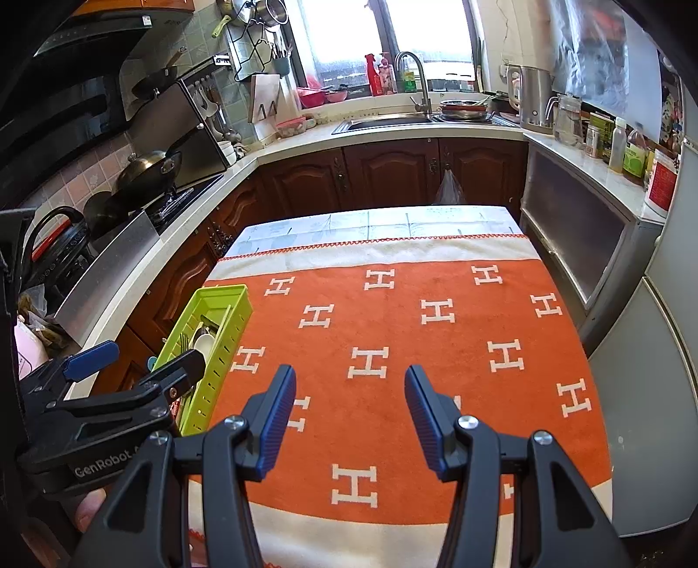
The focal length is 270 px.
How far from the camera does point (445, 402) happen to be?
0.09m

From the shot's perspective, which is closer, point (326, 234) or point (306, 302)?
point (306, 302)

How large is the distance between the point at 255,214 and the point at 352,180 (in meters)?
0.40

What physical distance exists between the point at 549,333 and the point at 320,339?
32.1cm

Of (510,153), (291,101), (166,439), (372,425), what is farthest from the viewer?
(291,101)

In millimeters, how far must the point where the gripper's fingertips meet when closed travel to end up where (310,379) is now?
207

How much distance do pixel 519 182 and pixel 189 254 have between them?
121.9 centimetres

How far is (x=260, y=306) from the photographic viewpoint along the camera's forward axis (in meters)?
0.43

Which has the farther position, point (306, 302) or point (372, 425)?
point (306, 302)

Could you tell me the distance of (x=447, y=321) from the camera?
342 mm

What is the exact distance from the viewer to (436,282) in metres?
0.40

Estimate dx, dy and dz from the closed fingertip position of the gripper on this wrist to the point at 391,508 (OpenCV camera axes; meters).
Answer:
(0.039, 0.163, 0.069)

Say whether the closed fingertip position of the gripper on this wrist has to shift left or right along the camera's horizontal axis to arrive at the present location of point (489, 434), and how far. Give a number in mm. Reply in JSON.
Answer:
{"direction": "right", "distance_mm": 43}

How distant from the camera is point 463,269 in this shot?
40.3cm

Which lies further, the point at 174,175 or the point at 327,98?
the point at 327,98

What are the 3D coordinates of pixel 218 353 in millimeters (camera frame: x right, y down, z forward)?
(-180, 72, 329)

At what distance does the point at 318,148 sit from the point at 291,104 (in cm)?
58.0

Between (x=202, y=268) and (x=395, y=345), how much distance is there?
609 millimetres

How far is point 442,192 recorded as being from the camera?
947 mm

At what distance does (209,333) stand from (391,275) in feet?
1.00

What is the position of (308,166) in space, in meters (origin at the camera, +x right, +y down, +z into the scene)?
(-0.163, -0.530, 0.951)

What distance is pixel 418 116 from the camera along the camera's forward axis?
1.06m

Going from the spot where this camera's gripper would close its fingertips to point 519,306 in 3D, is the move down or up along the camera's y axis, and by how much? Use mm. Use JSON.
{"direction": "up", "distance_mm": 29}

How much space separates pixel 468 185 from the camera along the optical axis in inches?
36.51

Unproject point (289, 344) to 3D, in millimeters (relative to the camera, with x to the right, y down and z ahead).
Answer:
(-86, 61, 365)

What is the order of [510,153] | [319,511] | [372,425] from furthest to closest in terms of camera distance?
1. [510,153]
2. [372,425]
3. [319,511]

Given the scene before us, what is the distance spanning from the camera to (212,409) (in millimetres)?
306
